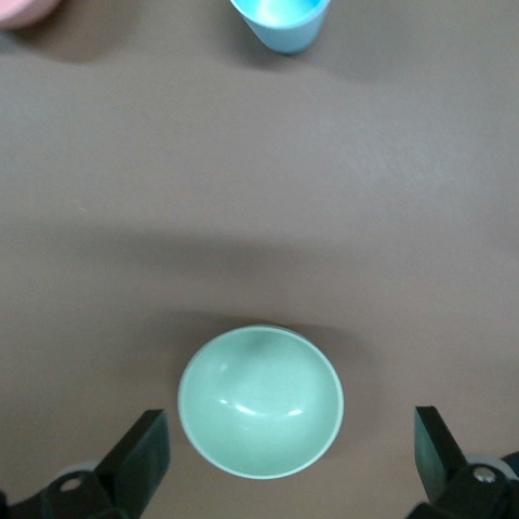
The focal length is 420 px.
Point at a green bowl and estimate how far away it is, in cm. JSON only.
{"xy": [261, 399], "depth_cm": 39.0}
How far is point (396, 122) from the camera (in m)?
0.36
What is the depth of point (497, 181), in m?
0.37
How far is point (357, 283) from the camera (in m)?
0.38
